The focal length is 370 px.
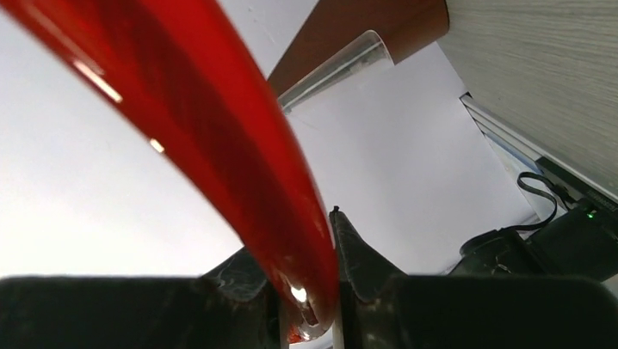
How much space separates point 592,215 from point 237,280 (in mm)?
354

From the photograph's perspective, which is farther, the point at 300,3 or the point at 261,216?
the point at 300,3

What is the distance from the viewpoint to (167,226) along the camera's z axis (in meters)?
0.678

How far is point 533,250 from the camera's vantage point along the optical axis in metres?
0.331

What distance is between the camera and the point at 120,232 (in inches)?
26.86

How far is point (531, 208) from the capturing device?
67.8cm

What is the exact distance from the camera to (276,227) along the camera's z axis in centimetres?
6.8

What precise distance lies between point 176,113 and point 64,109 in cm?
64.6

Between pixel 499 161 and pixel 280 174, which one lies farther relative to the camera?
pixel 499 161

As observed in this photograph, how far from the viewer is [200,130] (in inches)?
2.19

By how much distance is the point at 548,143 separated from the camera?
0.350m

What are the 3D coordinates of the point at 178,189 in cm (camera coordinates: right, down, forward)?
(-22.3, 2.6, 64.6)

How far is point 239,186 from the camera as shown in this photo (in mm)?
62

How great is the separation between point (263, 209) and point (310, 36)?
0.355 m

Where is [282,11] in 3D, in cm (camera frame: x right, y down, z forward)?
(-3.7, -23.2, 52.7)

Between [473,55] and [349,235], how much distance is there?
34.3 cm

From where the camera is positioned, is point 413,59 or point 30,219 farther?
point 30,219

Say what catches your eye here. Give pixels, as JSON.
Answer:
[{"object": "cable", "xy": [204, 109]}]
